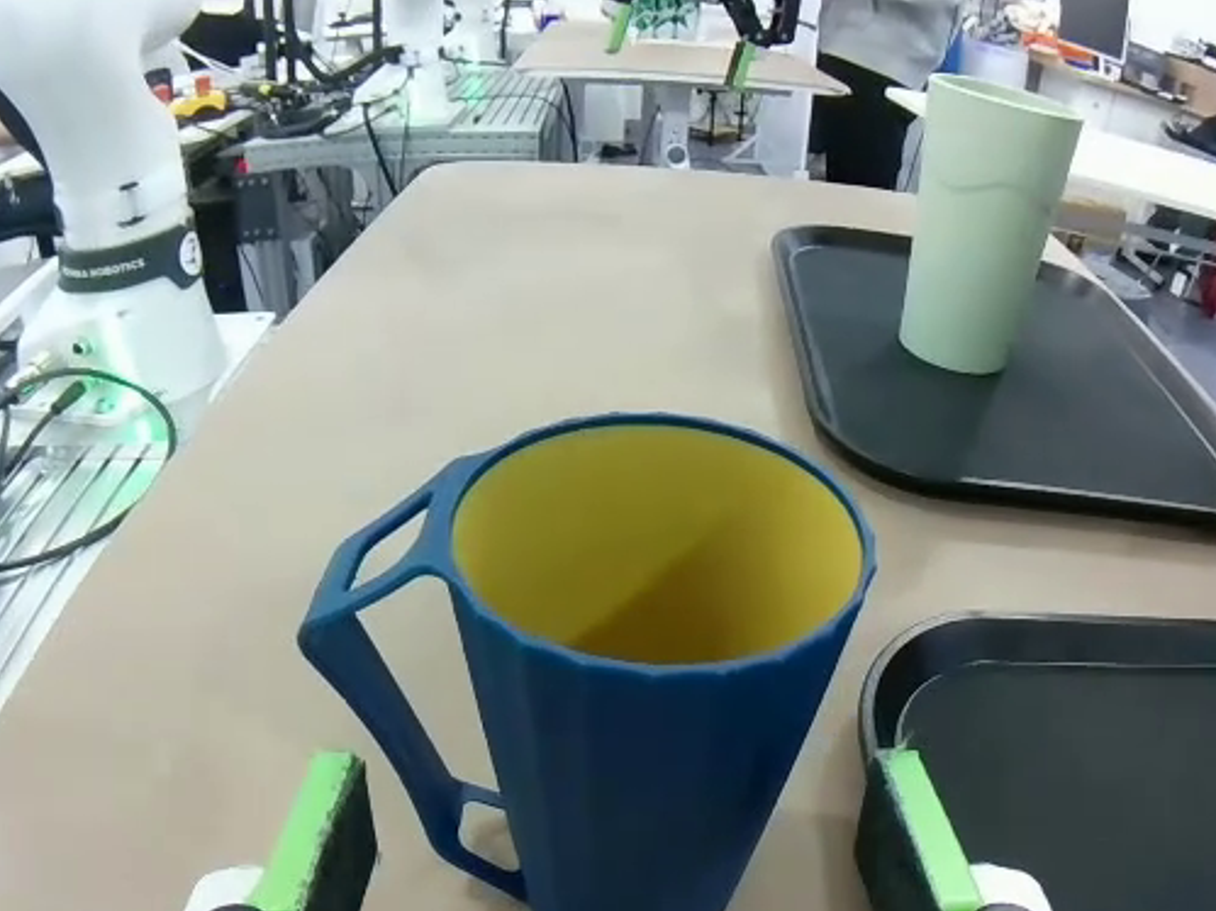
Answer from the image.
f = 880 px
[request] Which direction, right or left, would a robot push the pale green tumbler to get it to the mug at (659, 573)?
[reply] left
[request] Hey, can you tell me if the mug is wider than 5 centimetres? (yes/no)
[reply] Yes.
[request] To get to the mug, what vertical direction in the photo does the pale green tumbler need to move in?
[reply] down
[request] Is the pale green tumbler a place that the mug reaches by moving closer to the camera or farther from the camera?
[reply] farther
